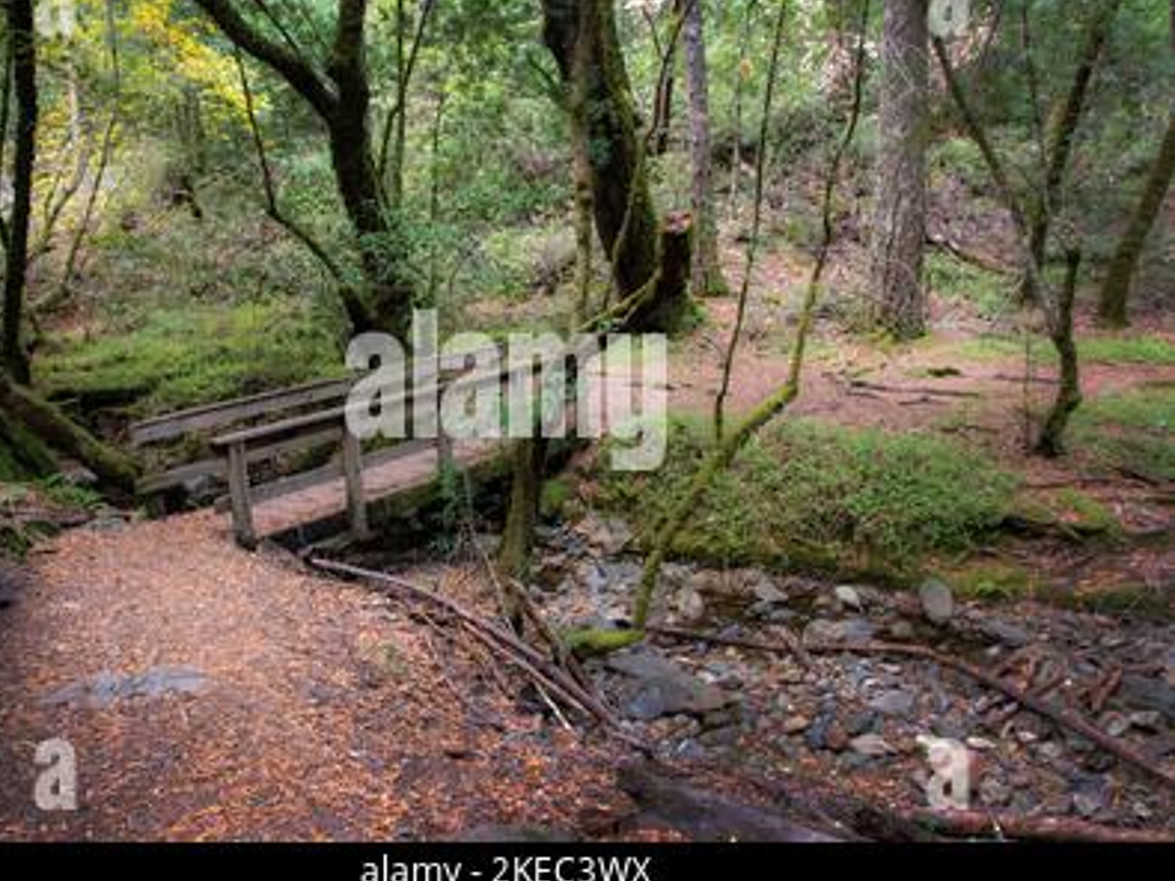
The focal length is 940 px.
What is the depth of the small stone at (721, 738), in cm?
606.2
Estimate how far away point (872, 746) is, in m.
5.898
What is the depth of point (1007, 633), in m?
6.795
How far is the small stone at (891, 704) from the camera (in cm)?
630.7
